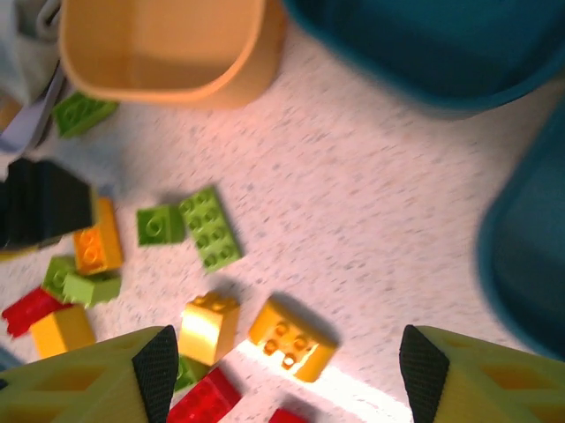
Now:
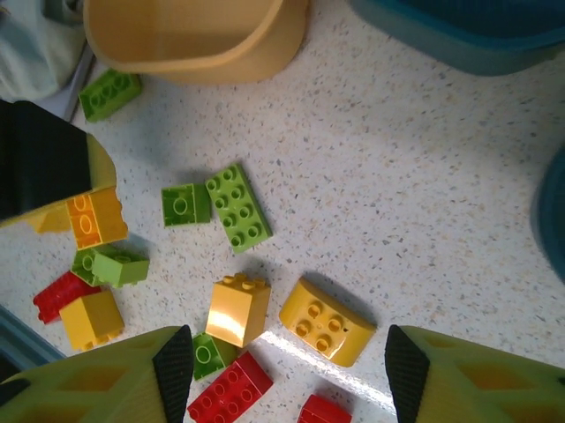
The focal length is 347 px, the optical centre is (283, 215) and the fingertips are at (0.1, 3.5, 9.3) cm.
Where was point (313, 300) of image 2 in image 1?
[280, 320]
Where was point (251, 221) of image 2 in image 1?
[223, 243]
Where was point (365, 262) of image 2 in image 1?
[330, 284]
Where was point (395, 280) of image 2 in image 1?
[356, 302]
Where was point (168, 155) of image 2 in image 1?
[142, 175]
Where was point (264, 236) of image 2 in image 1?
[235, 257]
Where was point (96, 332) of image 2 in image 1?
[67, 346]
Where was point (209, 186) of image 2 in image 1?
[183, 208]
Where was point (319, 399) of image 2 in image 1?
[284, 412]
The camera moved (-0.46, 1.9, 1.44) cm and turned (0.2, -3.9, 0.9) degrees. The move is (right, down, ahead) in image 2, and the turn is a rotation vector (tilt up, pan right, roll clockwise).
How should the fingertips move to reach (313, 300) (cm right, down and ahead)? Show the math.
Match in image 1: (280, 320)
Lens distortion: small
Without the rotation = (280, 320) rotated by (-0.2, 3.9, -0.9) degrees = (305, 321)
Disparity in y = 321 − 300 = 21 px
Pixels from centre = 321 − 215 = 106 px
Depth = (focal length × move down − pixels from centre × move ahead) ÷ disparity = (347 × 1.9 − 106 × 1.44) ÷ 21 = (659.3 − 152.64) ÷ 21 = 506.66 ÷ 21 = 24.1 cm
Right of the camera = (x − centre x) × depth ÷ focal length = (313 − 283) × 24.1 ÷ 347 = 2.1 cm
Down from the camera = (y − centre y) × depth ÷ focal length = (300 − 215) × 24.1 ÷ 347 = 5.9 cm
From the fingertips = (right, down, depth) − fingertips = (2.1, 5.9, 24.1) − (0.1, 3.5, 9.3) = (2.0, 2.4, 14.8) cm
Between the fingers? no
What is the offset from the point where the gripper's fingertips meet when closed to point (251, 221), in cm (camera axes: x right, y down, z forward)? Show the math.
Match in image 1: (223, 243)
Lens distortion: small
Without the rotation = (223, 243) rotated by (-0.2, 3.9, -0.9) degrees = (248, 245)
Disparity in y = 245 − 221 = 24 px
Pixels from centre = 245 − 215 = 30 px
Depth = (focal length × move down − pixels from centre × move ahead) ÷ disparity = (347 × 1.9 − 30 × 1.44) ÷ 24 = (659.3 − 43.2) ÷ 24 = 616.1 ÷ 24 = 25.7 cm
Right of the camera = (x − centre x) × depth ÷ focal length = (251 − 283) × 25.7 ÷ 347 = -2.4 cm
Down from the camera = (y − centre y) × depth ÷ focal length = (221 − 215) × 25.7 ÷ 347 = 0.4 cm
From the fingertips = (right, down, depth) − fingertips = (-2.4, 0.4, 25.7) − (0.1, 3.5, 9.3) = (-2.5, -3.1, 16.4) cm
Between the fingers? no
